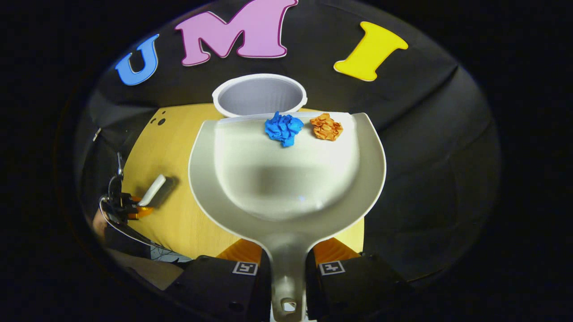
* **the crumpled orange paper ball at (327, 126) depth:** 16.1 centimetres
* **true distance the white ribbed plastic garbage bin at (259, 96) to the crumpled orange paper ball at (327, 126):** 35.0 centimetres
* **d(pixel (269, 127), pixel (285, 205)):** 10.4 centimetres
